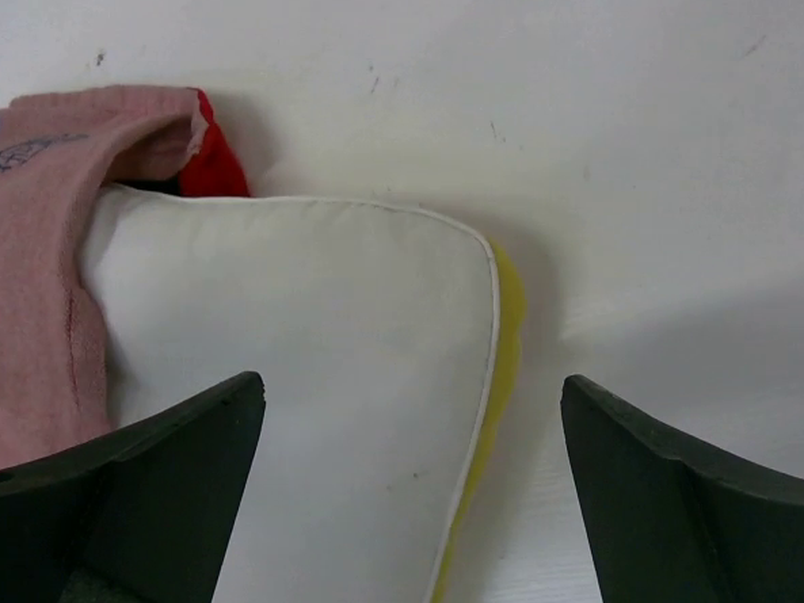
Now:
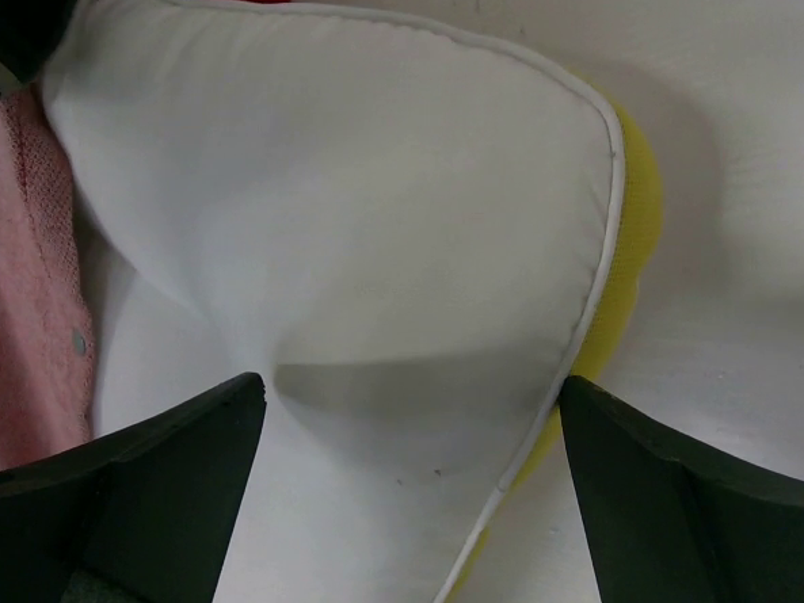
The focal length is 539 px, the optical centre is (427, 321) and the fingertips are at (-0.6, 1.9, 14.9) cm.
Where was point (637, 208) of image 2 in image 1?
[509, 292]
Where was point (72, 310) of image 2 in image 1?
[95, 427]
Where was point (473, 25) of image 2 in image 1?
[397, 199]
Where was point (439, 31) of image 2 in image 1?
[377, 205]
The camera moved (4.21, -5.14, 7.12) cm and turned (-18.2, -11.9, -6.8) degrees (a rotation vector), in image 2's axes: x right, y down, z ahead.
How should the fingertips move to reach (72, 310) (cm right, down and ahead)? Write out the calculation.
Match in image 1: (95, 427)
Lens distortion: small
With the camera's turn undone = (95, 427) rotated by (18.2, 11.9, 6.8) degrees = (235, 222)
Shift in x = 235 - 72 = 163 px
Pixels from centre = 235 - 427 = -192 px
Depth = (focal length * move right - pixels from centre * move ahead) / shift = (539 * 4.21 - (-192) * 7.12) / 163 = (2269.19 - (-1367.04)) / 163 = 3636.23 / 163 = 22.3 cm
Right of the camera = (x - centre x) * depth / focal length = (72 - 427) * 22.3 / 539 = -14.7 cm
Down from the camera = (y - centre y) * depth / focal length = (310 - 321) * 22.3 / 539 = -0.5 cm
Offset = (right, down, depth) - fingertips = (-14.7, -0.5, 22.3) - (-0.6, 1.9, 14.9) = (-14.1, -2.4, 7.4) cm
Between the fingers? no
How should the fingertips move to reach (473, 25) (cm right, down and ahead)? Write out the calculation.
Match in image 1: (397, 199)
Lens distortion: small
With the camera's turn undone = (397, 199) rotated by (18.2, 11.9, 6.8) degrees = (542, -2)
Shift in x = 542 - 473 = 69 px
Pixels from centre = 542 - 427 = 115 px
Depth = (focal length * move right - pixels from centre * move ahead) / shift = (539 * 4.21 - 115 * 7.12) / 69 = (2269.19 - 818.8) / 69 = 1450.39 / 69 = 21.0 cm
Right of the camera ~ 1.8 cm
Down from the camera ~ -11.7 cm
Offset = (right, down, depth) - fingertips = (1.8, -11.7, 21.0) - (-0.6, 1.9, 14.9) = (2.4, -13.6, 6.1) cm
Between the fingers? no
